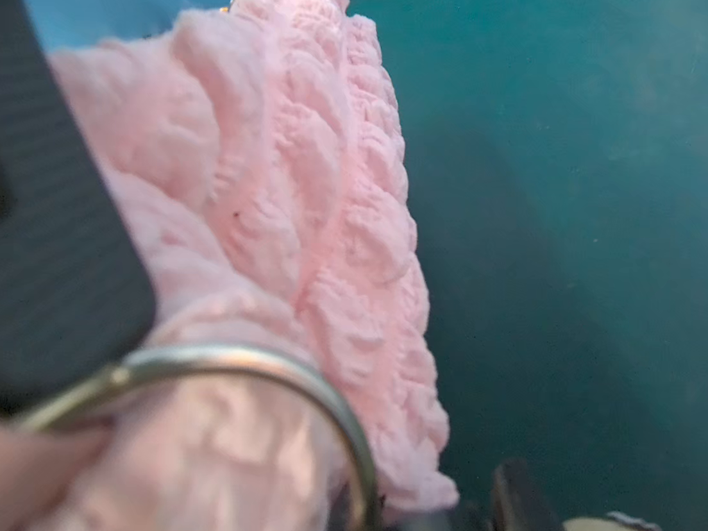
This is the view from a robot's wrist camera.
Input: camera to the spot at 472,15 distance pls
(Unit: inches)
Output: Depth: 16.8 in.
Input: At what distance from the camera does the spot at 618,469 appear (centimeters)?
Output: It's roughly 17.1 cm from the lens.
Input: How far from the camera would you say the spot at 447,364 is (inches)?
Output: Close to 8.8 in.
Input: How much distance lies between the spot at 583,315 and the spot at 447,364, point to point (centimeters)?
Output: Somewhere around 7.7 cm.
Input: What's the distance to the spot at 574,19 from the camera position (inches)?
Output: 14.7 in.
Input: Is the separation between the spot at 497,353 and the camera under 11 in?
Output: Yes.
